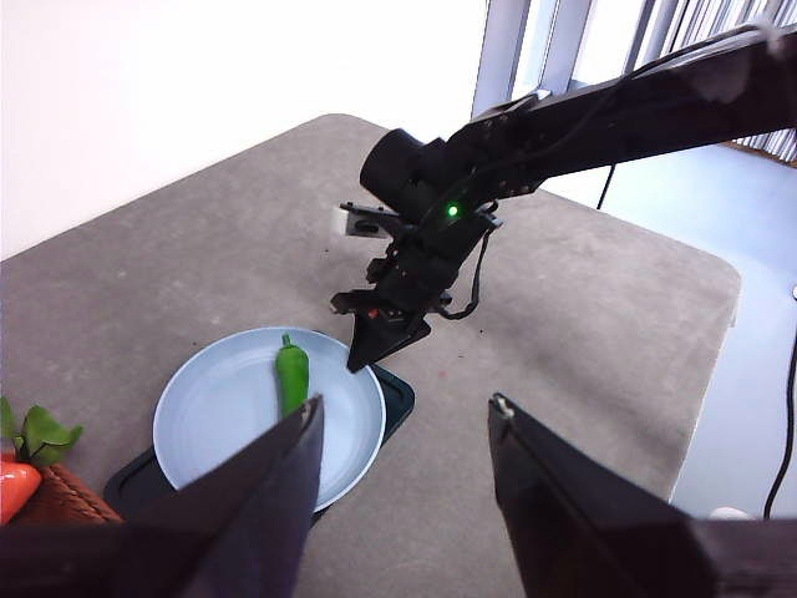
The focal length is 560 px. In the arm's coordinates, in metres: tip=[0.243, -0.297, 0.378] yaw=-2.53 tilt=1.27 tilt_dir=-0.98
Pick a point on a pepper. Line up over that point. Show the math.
Pepper: at (293, 375)
Going straight down, the gripper lands: below the image
Error right in the image ≈ -0.093 m
Error up in the image ≈ 0.306 m
Image right, in the arm's axes = (cos(yaw), sin(yaw)) = (cos(-2.53), sin(-2.53)) = (-0.819, -0.574)
Image up, in the arm's axes = (-sin(yaw), cos(yaw)) = (0.574, -0.819)
Move = error right * image right + error up * image up = -0.093 * (-0.819, -0.574) + 0.306 * (0.574, -0.819) = (0.252, -0.197) m
Goal = tip + move = (0.243, -0.297) + (0.252, -0.197) = (0.495, -0.494) m
Distance to move = sqrt(0.252^2 + (-0.197)^2) = 0.320 m
Already lined up (within 0.02 m)? 0.320 >= 0.02, so no
